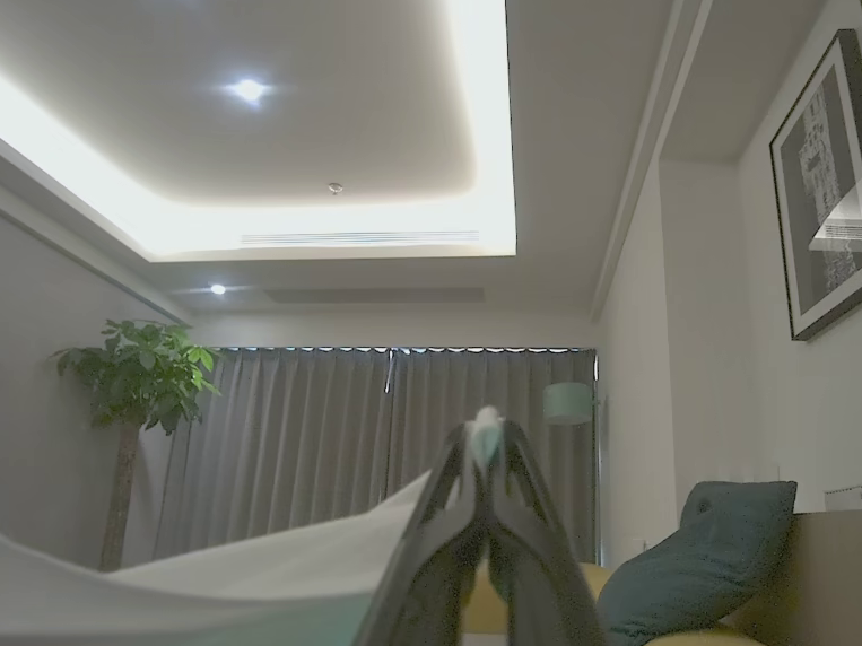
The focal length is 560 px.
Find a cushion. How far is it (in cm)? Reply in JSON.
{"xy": [691, 578], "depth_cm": 98.9}
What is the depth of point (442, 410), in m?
3.900
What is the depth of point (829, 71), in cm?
129.0
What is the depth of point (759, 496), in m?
0.992
